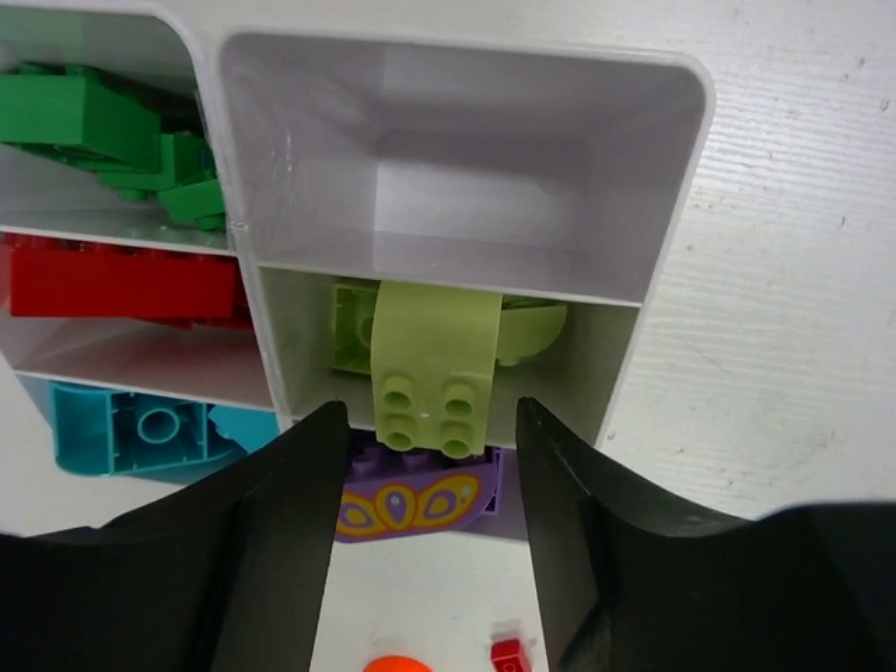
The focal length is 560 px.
Report the depth value at the white six-compartment plastic organiser @ 483,167. Report lengths in metres. -> It's roughly 0.229 metres from the lens.
From the wrist camera, does the white six-compartment plastic organiser @ 483,167 show up left or right of the gripper? -> It's right for the white six-compartment plastic organiser @ 483,167.
